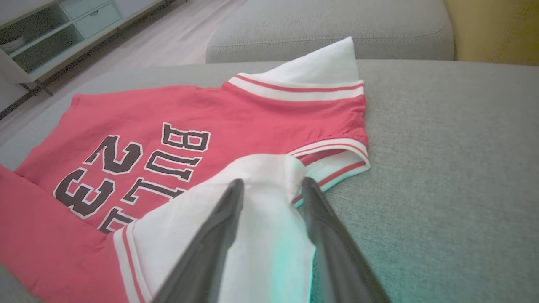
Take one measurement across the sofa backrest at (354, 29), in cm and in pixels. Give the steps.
Actual size ≈ 51.1 cm
Edges: (216, 31), (452, 29)
Size in pixels = √((452 − 216)² + (31 − 29)²) = 236 px
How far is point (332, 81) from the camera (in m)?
0.19
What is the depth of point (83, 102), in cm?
30.8
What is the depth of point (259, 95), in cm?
20.9
